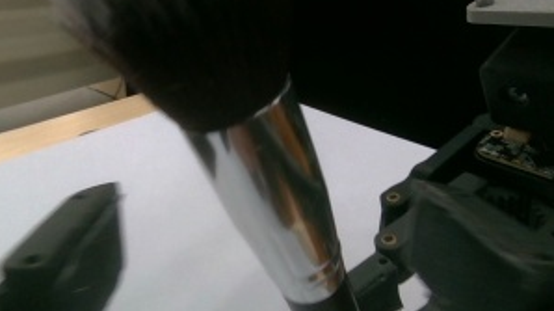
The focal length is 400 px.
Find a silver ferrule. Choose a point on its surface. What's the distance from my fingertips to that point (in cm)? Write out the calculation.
Where the fingertips would meet: pixel (261, 207), depth ≈ 11.4 cm
Silver ferrule: pixel (257, 157), depth ≈ 7.0 cm
Forward = object depth - fingertip depth = 7.0 - 11.4 = -4.4 cm
Right of the fingertips ≈ -0.4 cm
Down from the fingertips ≈ -1.1 cm
Distance = sqrt(forward^2 + right^2 + down^2) = sqrt((-4.4)^2 + (-0.4)^2 + (-1.1)^2) = 4.6 cm
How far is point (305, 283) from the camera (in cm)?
9.0
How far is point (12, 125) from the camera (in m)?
1.539
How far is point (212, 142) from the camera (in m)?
0.068
